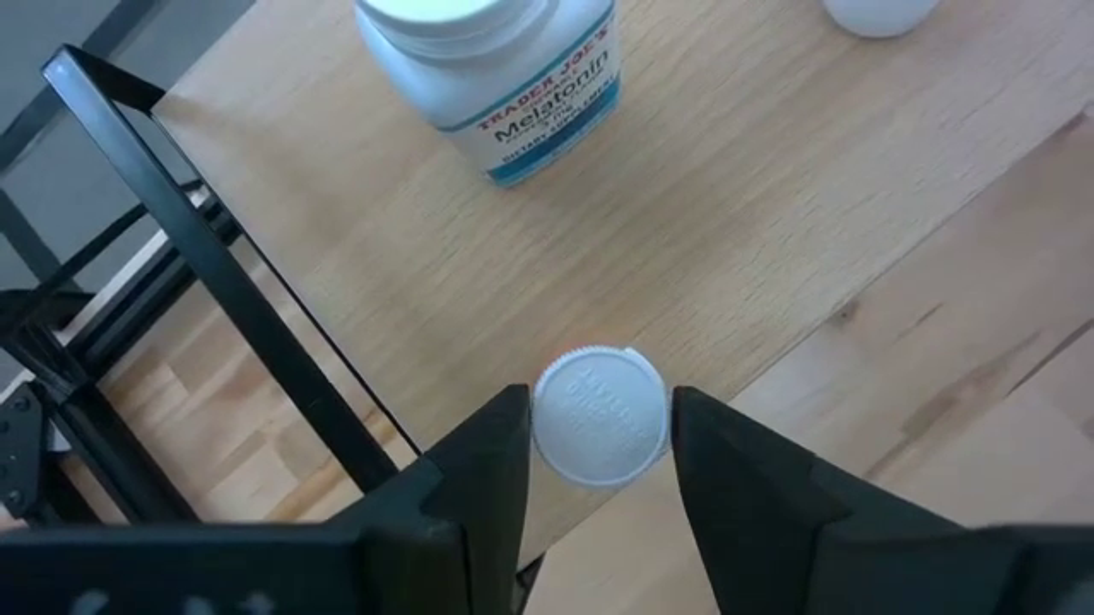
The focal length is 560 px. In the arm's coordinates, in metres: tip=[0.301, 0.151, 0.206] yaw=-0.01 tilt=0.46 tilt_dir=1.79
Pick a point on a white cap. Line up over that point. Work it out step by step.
White cap: at (597, 415)
Spot straight below the gripper: (602, 408)
Offset right in the picture ≈ -0.001 m
Offset up in the picture ≈ -0.001 m
Picture right, in the arm's axes = (cos(yaw), sin(yaw)) = (cos(-0.01), sin(-0.01)) = (1.000, -0.010)
Picture up, in the arm's axes = (-sin(yaw), cos(yaw)) = (0.010, 1.000)
Move = offset right × picture right + offset up × picture up = -0.001 × (1.000, -0.010) + (-0.001) × (0.010, 1.000) = (-0.001, -0.001) m
New position = tip + move = (0.301, 0.151) + (-0.001, -0.001) = (0.300, 0.150) m
Distance to move = √((-0.001)² + (-0.001)²) = 0.001 m
Already lined up (within 0.02 m)? 0.001 < 0.02, so yes
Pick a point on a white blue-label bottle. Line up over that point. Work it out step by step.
White blue-label bottle: at (488, 77)
Spot straight below the gripper: (602, 408)
Offset right in the picture ≈ -0.021 m
Offset up in the picture ≈ 0.065 m
Picture right, in the arm's axes = (cos(yaw), sin(yaw)) = (cos(-0.01), sin(-0.01)) = (1.000, -0.010)
Picture up, in the arm's axes = (-sin(yaw), cos(yaw)) = (0.010, 1.000)
Move = offset right × picture right + offset up × picture up = -0.021 × (1.000, -0.010) + 0.065 × (0.010, 1.000) = (-0.020, 0.065) m
New position = tip + move = (0.301, 0.151) + (-0.020, 0.065) = (0.281, 0.216) m
Distance to move = √((-0.020)² + 0.065²) = 0.068 m
Already lined up (within 0.02 m)? 0.068 ≥ 0.02, so no
